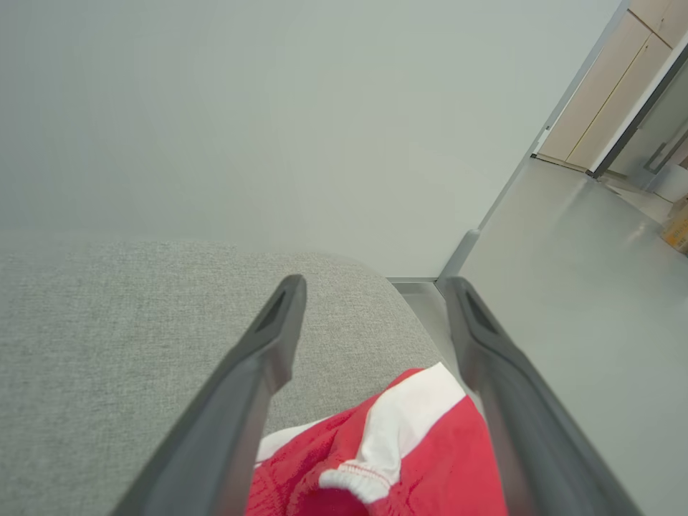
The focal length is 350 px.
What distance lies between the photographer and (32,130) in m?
0.421

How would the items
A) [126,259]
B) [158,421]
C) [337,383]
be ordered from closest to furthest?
[158,421] < [337,383] < [126,259]

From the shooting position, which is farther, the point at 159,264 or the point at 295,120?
the point at 295,120

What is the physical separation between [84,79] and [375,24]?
0.366 meters

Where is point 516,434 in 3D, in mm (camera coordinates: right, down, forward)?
(32, 32, 63)

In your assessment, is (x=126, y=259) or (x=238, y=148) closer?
(x=126, y=259)

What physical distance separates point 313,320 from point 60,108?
411 millimetres

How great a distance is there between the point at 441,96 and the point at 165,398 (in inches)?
23.00

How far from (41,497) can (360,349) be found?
175 millimetres

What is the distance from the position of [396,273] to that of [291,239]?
0.929ft

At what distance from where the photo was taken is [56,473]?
139 mm

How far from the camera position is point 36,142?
431 millimetres

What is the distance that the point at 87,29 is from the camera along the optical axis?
38.2 centimetres

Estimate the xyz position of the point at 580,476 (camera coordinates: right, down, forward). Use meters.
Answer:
(0.037, 0.035, 0.053)

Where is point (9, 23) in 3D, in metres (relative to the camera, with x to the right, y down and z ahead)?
(-0.342, -0.240, 0.357)

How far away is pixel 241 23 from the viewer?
428 millimetres

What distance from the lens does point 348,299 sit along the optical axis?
0.295m

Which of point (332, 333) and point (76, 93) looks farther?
point (76, 93)

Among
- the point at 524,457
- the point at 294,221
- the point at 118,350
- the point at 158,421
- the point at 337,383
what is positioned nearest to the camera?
the point at 524,457

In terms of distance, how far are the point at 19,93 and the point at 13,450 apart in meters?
0.431

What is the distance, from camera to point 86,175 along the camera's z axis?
471 millimetres

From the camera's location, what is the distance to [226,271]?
0.886ft

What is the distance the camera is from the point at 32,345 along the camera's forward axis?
0.576 ft
